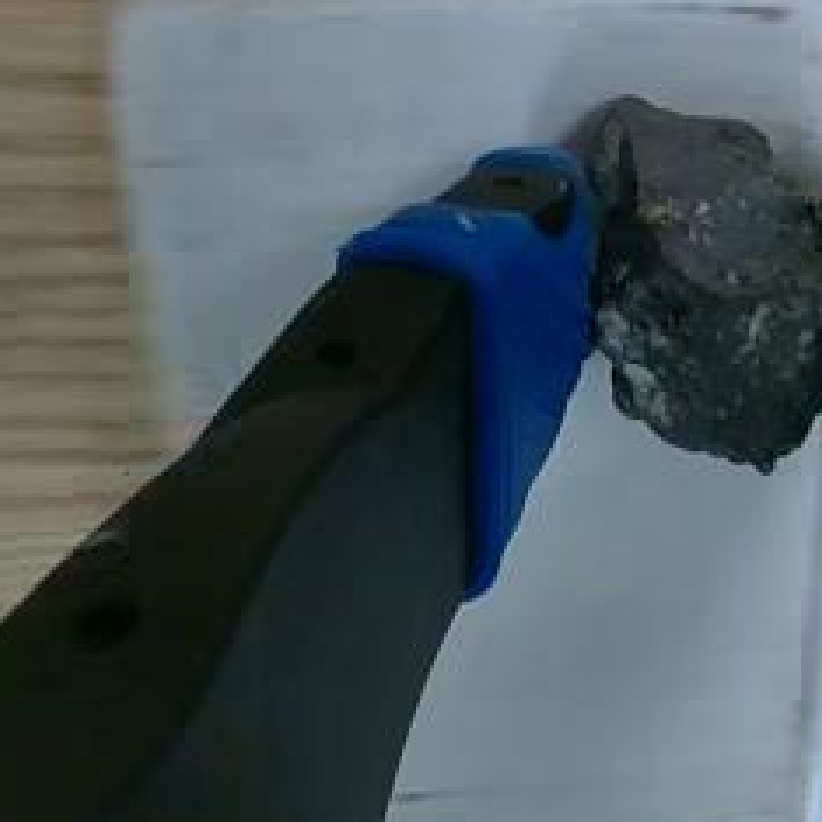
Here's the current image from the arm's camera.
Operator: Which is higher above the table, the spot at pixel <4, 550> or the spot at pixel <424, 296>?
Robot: the spot at pixel <424, 296>
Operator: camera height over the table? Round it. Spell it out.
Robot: twelve centimetres
